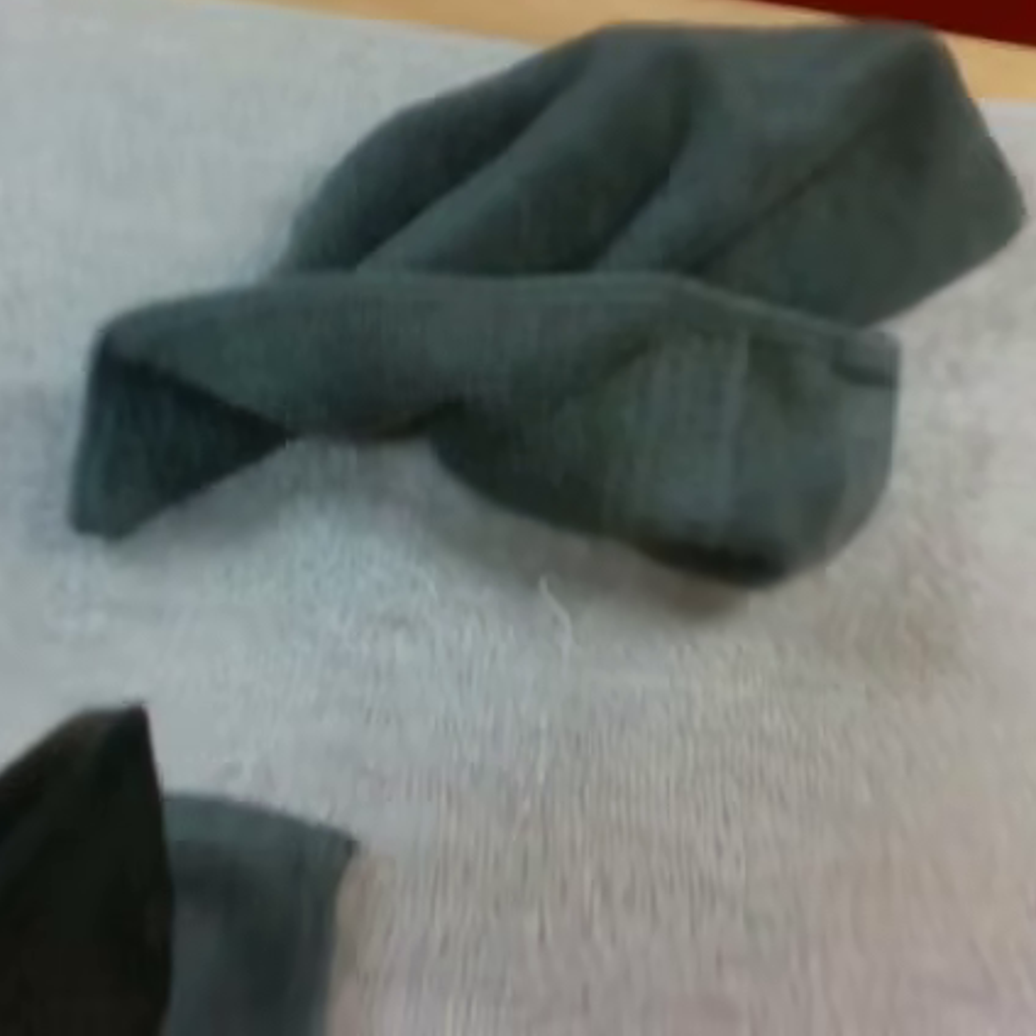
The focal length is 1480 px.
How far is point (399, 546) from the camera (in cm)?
36.3
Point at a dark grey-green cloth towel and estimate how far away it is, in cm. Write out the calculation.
Location: (602, 272)
Edge pixels: (534, 515), (569, 44)
Span in pixels = √((569 - 534)² + (515 - 44)²) = 472 px
Actual span ≈ 12.1 cm
Depth = focal length · actual span / span in pixels = 1480 · 12.1 / 472 = 37.9 cm
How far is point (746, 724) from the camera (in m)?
0.35
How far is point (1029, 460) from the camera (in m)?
0.40
